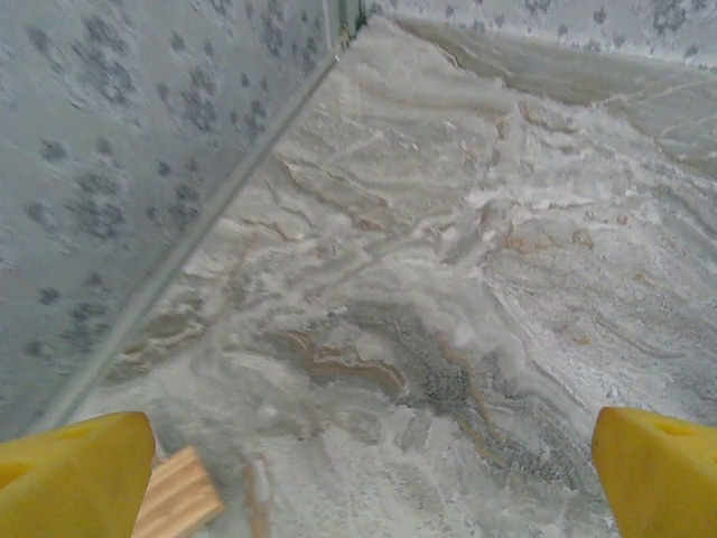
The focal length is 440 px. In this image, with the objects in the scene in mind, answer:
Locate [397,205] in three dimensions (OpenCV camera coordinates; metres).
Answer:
(0.023, -0.045, 0.308)

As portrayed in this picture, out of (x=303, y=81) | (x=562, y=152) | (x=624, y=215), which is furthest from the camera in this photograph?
(x=303, y=81)

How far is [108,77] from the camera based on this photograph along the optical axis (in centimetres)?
25.6

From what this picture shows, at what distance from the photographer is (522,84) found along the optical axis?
380 millimetres

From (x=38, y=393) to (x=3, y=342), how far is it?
1.89 inches

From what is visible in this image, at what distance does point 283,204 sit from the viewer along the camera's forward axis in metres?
0.313

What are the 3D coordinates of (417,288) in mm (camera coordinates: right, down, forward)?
(33, 12, 270)

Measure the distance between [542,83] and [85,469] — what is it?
41.7 centimetres

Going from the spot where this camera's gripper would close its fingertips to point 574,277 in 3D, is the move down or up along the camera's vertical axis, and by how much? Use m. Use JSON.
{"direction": "up", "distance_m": 0.030}

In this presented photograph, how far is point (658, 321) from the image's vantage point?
0.828 ft

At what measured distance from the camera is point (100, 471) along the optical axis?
0.077 m

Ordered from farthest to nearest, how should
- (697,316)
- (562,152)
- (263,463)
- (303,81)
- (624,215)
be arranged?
(303,81)
(562,152)
(624,215)
(697,316)
(263,463)

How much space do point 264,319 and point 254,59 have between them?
0.819ft

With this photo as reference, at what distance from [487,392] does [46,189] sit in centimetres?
26.6

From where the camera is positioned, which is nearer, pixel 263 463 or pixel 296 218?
pixel 263 463

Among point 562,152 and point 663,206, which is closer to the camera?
point 663,206

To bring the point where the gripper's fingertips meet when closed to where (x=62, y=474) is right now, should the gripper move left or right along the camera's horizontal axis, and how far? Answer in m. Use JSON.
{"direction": "left", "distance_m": 0.048}

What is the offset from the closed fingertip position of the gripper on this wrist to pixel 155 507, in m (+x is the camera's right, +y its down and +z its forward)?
(-0.089, 0.065, 0.090)

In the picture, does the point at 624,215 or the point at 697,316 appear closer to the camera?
the point at 697,316

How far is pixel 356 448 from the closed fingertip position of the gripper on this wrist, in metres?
0.139

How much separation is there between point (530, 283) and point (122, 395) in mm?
245

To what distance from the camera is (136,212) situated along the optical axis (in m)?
0.309

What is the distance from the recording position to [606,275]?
10.65 inches

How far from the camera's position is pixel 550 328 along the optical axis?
252 millimetres

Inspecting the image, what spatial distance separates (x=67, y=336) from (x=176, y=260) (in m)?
0.083

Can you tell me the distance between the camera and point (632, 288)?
26.5cm

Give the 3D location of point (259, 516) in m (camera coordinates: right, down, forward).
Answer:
(-0.049, 0.116, 0.205)
